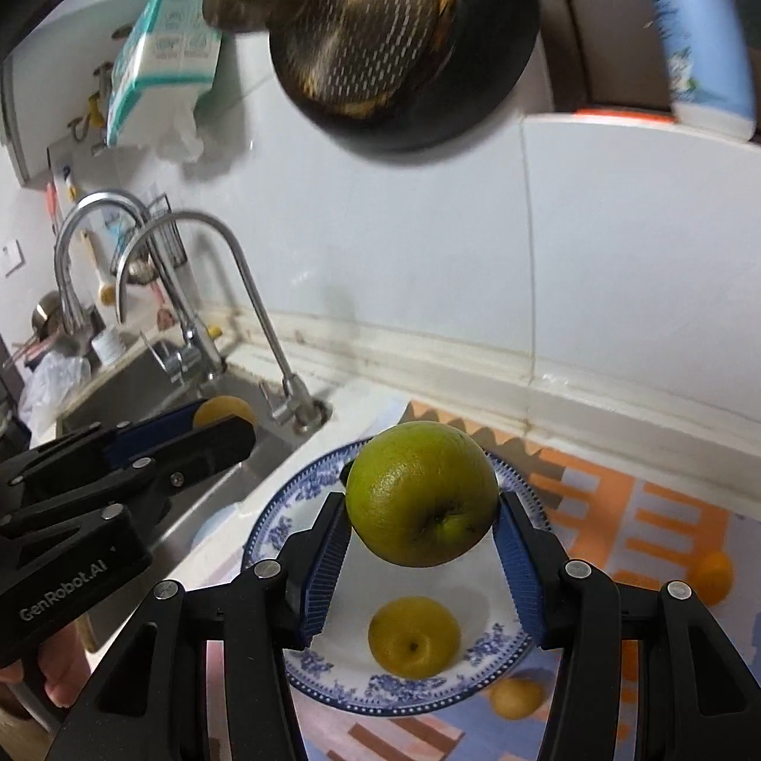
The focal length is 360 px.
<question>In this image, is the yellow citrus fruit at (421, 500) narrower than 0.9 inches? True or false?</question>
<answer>false</answer>
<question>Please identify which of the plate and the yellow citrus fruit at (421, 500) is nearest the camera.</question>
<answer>the yellow citrus fruit</answer>
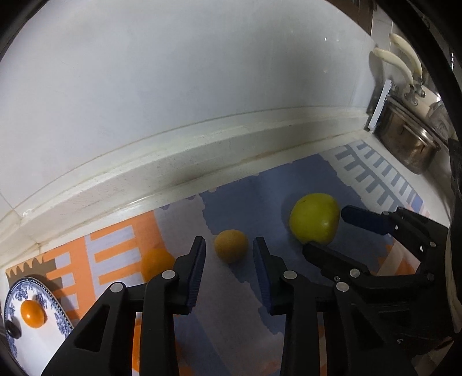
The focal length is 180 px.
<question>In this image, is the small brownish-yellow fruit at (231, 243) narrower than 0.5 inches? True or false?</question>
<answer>false</answer>
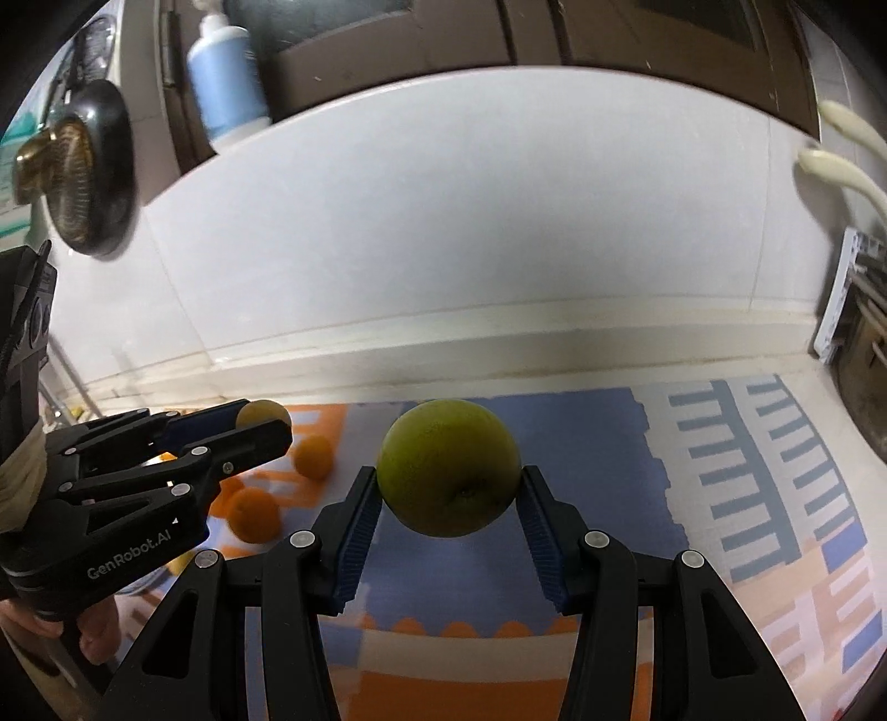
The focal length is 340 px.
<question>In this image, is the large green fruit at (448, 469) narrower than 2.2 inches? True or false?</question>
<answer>true</answer>
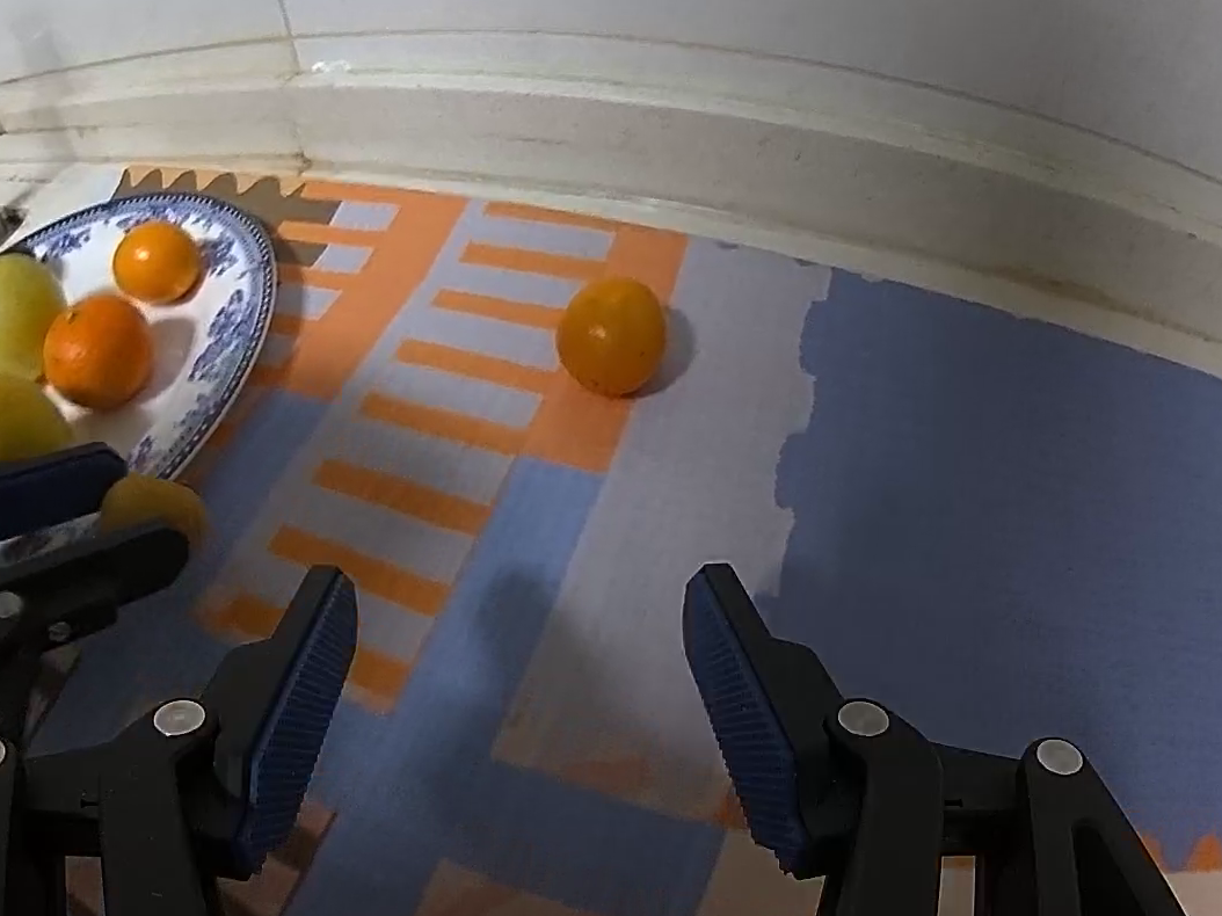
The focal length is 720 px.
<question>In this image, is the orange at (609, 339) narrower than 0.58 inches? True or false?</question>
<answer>false</answer>
